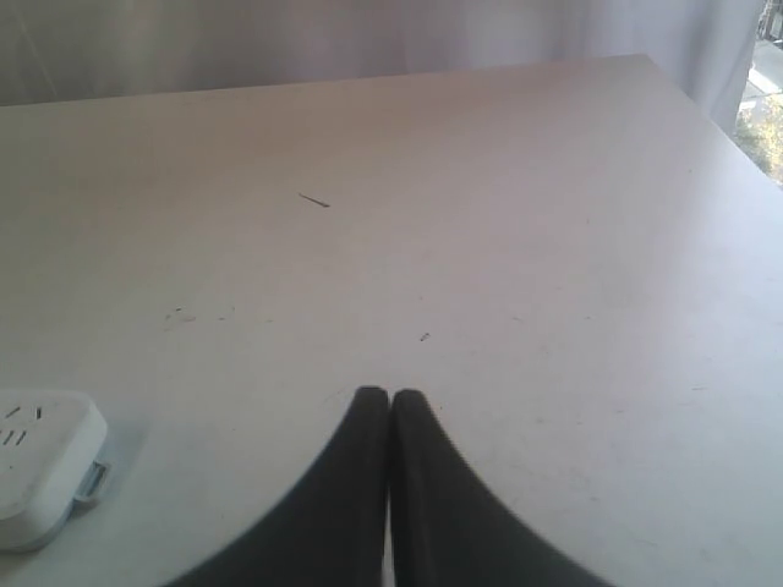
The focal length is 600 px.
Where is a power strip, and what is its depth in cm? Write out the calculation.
Pixel: (43, 471)
Opposite edges: (53, 390), (53, 535)
Size in the image = 535 − 390 = 145 px
Actual size ≈ 6.1 cm
Depth = focal length × actual size ÷ size in the image = 600 × 6.1 ÷ 145 = 25.2 cm
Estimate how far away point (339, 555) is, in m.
0.063
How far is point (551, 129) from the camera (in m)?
0.513
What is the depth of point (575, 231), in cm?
39.6
